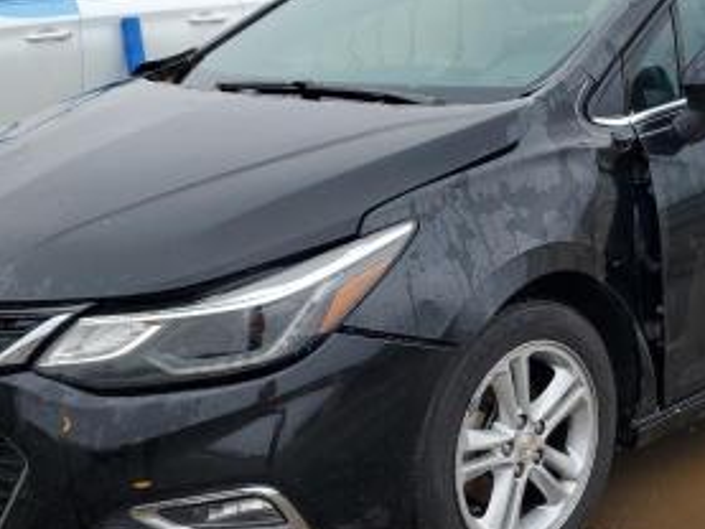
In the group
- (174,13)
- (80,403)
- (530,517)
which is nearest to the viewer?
(80,403)

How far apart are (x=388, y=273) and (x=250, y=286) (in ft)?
0.95

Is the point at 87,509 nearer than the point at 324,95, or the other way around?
the point at 87,509

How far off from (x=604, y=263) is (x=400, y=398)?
698mm

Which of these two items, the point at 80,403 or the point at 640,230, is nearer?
the point at 80,403

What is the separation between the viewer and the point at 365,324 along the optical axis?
2815 millimetres

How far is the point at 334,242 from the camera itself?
287cm

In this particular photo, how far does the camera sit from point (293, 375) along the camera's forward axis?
2764 millimetres

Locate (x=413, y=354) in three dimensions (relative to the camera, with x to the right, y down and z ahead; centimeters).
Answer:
(13, 19, 286)

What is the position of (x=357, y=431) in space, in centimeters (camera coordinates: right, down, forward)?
(1, 35, 282)

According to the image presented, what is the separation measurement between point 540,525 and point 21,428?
124 centimetres

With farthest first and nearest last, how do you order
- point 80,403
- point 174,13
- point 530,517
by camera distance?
point 174,13, point 530,517, point 80,403

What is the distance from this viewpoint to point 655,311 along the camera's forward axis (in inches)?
132

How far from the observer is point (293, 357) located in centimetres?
277

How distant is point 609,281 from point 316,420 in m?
0.89

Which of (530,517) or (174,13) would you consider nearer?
(530,517)

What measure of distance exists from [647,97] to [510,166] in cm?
54

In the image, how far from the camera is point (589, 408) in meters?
3.30

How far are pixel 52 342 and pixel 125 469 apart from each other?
0.98 feet

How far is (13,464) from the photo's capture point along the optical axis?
2872mm

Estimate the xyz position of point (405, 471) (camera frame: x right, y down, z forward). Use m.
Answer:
(0.12, 0.45, 2.91)

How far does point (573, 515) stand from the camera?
3.31 m

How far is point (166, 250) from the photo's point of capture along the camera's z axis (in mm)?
2845
